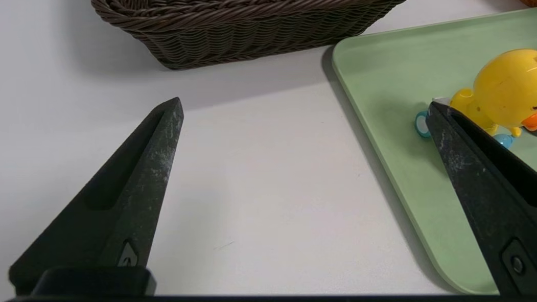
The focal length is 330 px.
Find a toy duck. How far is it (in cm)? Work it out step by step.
Position in the image: (511, 99)
Edge pixels: (506, 52), (506, 128)
Span in the image = 128 - 52 = 76 px
Actual span ≈ 5.6 cm
Depth = focal length · actual span / span in the image = 330 · 5.6 / 76 = 24.3 cm
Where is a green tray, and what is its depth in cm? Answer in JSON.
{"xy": [402, 67], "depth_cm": 36.8}
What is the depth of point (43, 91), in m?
0.308
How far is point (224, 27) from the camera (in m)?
0.276
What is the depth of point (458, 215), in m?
0.284
